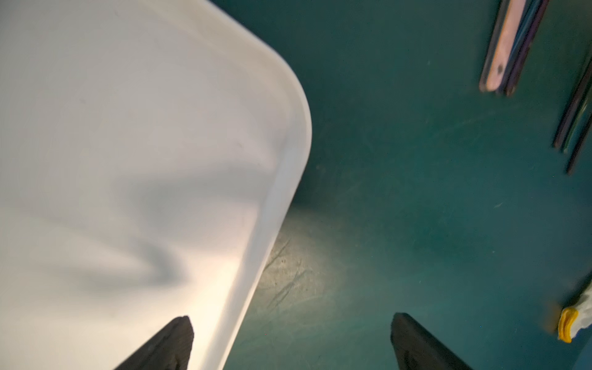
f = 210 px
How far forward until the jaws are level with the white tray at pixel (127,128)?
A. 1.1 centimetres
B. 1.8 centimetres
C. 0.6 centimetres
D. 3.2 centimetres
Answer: D
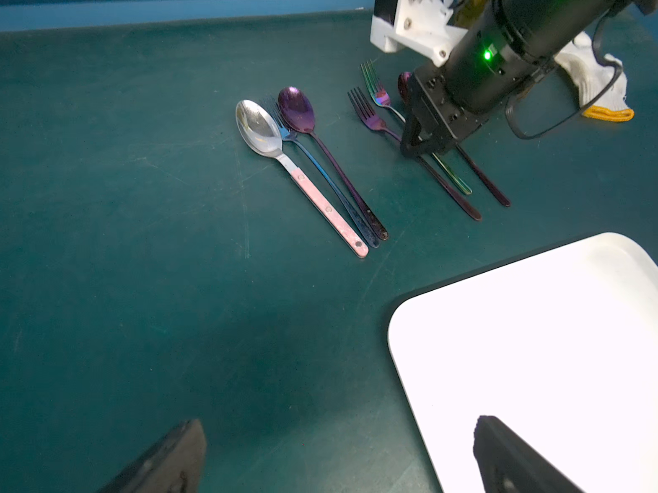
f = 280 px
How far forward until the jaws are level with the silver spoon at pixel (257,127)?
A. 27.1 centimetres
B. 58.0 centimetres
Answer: A
